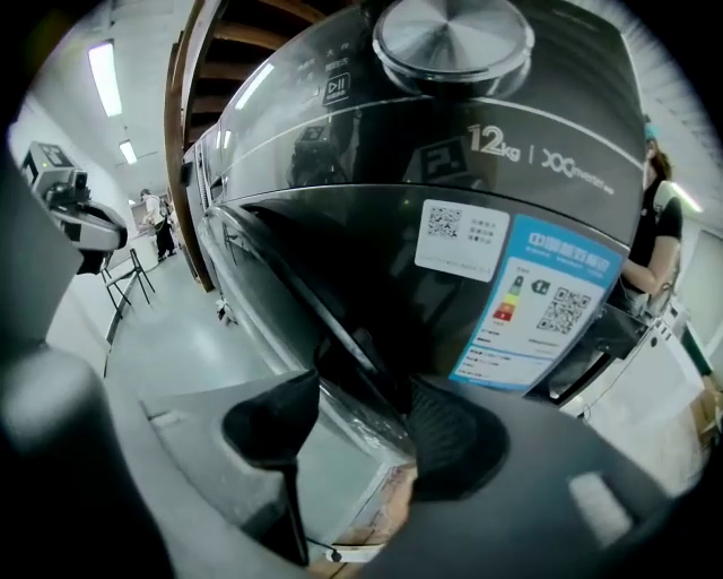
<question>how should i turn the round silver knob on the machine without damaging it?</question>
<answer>grip it lightly around its rim and turn it slowly, without pulling or forcing it.</answer>
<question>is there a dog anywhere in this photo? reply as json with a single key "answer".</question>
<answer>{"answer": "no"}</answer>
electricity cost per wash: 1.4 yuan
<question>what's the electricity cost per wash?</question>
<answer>it's 1.4 yuan per wash.</answer>
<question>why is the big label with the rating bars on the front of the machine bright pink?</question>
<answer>it's not pink, that label is blue and white.</answer>
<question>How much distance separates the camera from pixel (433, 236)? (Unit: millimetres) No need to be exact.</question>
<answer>69 millimetres</answer>
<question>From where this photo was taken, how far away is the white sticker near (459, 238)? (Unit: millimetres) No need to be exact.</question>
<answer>63 millimetres</answer>
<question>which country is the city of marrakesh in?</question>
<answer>marrakesh is in morocco.</answer>
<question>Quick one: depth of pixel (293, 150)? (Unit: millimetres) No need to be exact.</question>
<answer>86 millimetres</answer>
